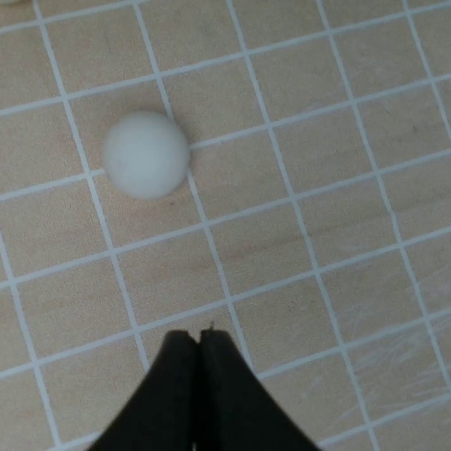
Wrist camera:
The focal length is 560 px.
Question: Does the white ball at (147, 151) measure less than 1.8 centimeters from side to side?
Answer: no

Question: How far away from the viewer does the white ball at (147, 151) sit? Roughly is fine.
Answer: 24 centimeters

